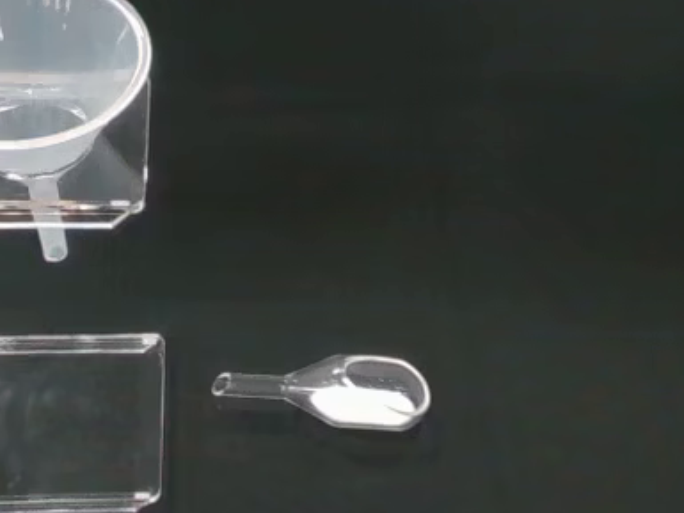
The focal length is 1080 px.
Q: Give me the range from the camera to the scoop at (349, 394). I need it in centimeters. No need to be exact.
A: About 54cm from the camera.
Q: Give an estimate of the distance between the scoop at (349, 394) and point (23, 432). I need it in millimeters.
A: Roughly 158mm in a straight line.
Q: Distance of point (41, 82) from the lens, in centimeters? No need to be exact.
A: Around 40cm.
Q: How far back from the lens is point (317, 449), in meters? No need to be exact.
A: It's roughly 0.53m from the lens.
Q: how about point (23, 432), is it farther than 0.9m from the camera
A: no
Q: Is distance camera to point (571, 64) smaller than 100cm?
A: yes
